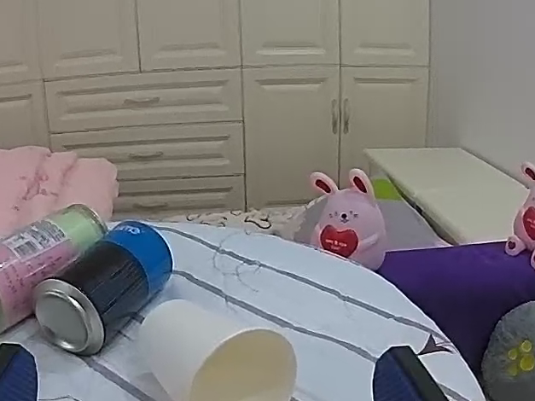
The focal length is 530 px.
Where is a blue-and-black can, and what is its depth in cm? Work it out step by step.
Location: (114, 280)
Opposite edges: (81, 255), (130, 319)
Apparent size = √((130 − 81)² + (319 − 255)²) = 81 px
Actual size ≈ 5.9 cm
Depth = focal length × actual size / apparent size = 530 × 5.9 / 81 = 38.6 cm
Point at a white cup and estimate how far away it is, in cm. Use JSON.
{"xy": [228, 372], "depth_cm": 27.3}
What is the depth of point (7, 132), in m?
2.078
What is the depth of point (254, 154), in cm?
214.3
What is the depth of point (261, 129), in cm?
210.6
